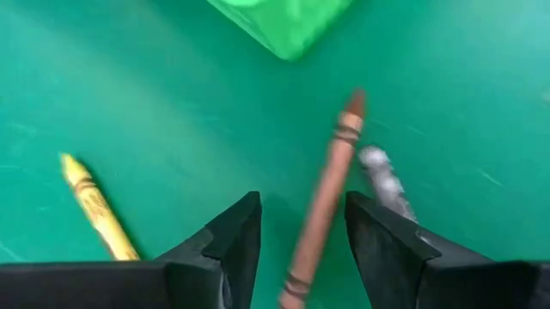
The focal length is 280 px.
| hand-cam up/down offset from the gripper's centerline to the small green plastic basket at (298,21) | Up 0.068 meters |
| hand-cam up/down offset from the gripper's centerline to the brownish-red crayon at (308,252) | Down 0.019 meters |
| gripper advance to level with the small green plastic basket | 0.026 meters |
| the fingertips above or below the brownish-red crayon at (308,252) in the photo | Above |
